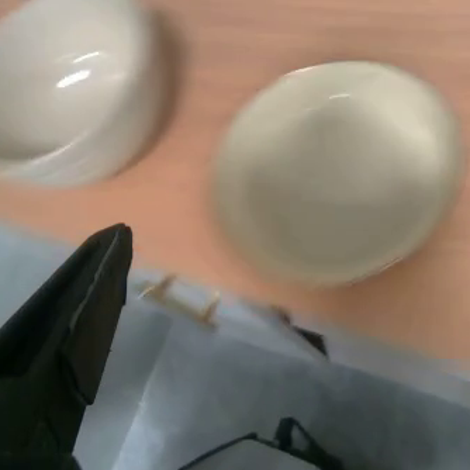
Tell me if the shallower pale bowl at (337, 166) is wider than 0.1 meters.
yes

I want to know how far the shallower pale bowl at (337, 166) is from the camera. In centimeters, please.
approx. 31.0 centimeters

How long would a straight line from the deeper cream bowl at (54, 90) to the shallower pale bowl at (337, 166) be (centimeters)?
approx. 24.9 centimeters

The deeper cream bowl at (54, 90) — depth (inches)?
approx. 15.0 inches

